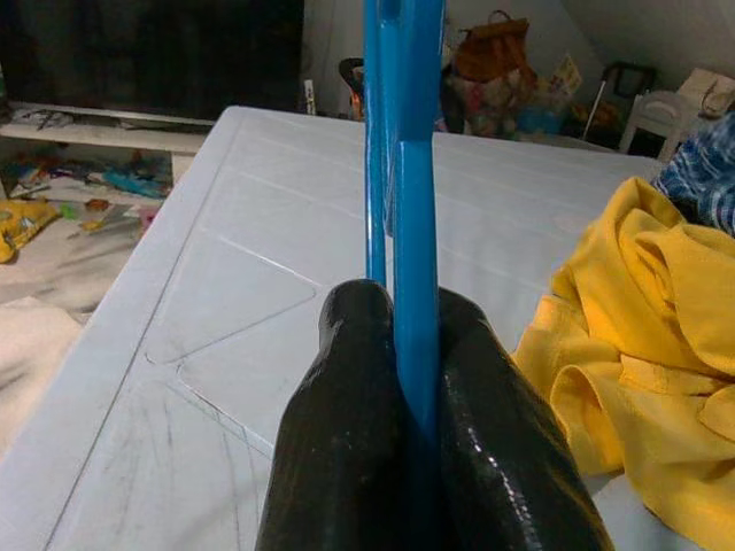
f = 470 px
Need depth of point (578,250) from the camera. Approximately 0.301m.
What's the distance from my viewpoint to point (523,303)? About 0.304m from the camera.
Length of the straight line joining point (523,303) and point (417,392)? Straight line: 0.257m.
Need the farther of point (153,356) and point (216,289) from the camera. I'd go with point (216,289).
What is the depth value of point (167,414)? That's 0.191m.
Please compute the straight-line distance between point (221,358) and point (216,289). Somewhere around 0.062m.
